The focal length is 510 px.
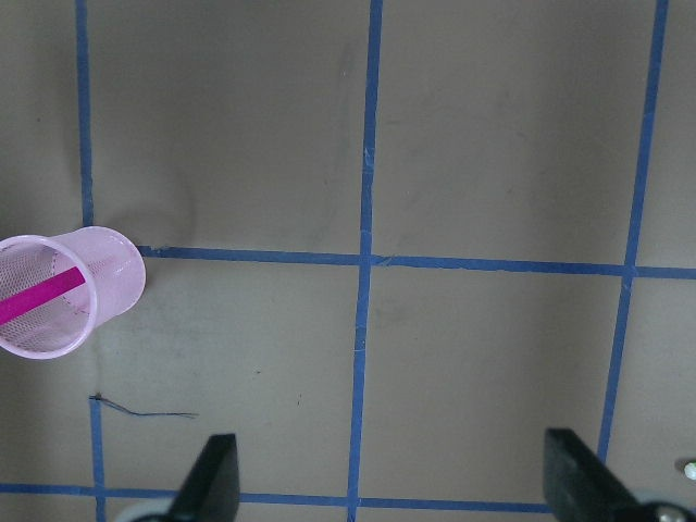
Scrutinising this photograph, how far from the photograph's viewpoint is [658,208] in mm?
447

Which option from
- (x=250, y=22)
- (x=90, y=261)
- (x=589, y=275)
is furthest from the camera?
(x=589, y=275)

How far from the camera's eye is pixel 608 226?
1.474 ft

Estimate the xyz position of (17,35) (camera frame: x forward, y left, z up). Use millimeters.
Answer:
(421, 279, 189)

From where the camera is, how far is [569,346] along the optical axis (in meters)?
0.468

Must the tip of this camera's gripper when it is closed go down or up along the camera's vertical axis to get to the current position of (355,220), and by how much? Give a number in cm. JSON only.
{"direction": "up", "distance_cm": 9.4}

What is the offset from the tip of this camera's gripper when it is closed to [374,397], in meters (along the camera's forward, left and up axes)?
(0.316, -0.011, -0.071)

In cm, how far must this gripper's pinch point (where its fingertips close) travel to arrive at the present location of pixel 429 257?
30.5

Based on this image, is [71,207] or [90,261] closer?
[90,261]

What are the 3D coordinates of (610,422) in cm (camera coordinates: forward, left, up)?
(48.1, -24.8, -15.4)

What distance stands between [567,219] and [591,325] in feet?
0.335

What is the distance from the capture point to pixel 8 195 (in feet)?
1.454

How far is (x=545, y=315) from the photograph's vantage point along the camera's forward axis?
1.519ft

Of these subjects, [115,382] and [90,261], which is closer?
[90,261]

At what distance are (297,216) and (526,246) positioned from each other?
206mm

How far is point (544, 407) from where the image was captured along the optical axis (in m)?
0.478

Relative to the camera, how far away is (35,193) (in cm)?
44.3

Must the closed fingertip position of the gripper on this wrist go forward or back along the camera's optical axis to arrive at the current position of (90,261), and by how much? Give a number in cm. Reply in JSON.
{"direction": "forward", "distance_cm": 21.5}

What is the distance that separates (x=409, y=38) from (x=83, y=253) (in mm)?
310

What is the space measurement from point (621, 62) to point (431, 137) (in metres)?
0.171

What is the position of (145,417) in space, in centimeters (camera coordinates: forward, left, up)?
(47.9, 19.4, -14.8)

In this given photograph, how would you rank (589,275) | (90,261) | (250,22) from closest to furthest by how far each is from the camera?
(90,261), (250,22), (589,275)

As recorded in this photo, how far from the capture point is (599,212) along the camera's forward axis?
44.7cm

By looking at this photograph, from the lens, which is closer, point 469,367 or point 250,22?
point 250,22

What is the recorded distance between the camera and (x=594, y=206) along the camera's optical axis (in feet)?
1.464

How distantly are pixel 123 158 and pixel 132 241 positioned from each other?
0.073 meters

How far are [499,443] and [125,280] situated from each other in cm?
37.1
